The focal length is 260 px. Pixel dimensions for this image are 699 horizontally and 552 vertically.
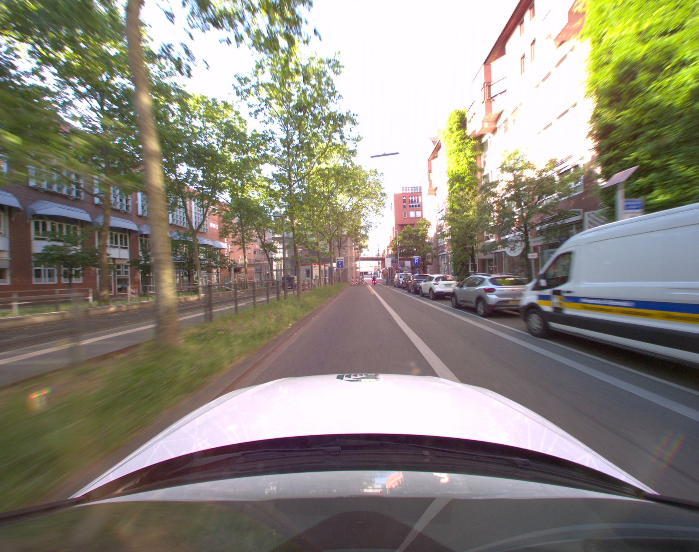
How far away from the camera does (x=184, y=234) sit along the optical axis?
122ft

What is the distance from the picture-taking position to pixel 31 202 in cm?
2329

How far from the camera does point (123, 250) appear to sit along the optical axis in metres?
31.4

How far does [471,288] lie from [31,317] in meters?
16.9

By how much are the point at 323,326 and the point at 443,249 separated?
37685mm

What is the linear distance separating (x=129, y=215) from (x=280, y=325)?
3814 cm

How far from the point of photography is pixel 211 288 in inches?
279

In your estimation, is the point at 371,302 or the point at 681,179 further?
the point at 371,302

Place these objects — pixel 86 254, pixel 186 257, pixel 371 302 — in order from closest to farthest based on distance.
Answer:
1. pixel 371 302
2. pixel 86 254
3. pixel 186 257

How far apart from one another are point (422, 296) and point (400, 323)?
10.6m

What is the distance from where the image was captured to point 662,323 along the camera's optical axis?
11.9 ft

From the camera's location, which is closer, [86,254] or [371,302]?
[371,302]

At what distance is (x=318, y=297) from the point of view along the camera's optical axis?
49.5 ft

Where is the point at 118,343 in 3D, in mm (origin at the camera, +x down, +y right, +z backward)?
(1289, -4459, -4937)

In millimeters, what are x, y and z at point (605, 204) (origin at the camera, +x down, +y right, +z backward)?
(-3009, 10990, -11435)

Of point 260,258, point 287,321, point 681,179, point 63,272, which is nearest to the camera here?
point 287,321

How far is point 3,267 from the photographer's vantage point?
838 inches

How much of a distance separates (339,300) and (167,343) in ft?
41.2

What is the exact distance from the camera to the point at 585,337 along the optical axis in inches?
194

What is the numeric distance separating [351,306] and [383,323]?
192 inches

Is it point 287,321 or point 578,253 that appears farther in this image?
point 287,321

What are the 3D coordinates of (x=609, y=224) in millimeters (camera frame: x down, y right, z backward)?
(-850, 4364, -4469)

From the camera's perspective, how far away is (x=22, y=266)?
2251cm
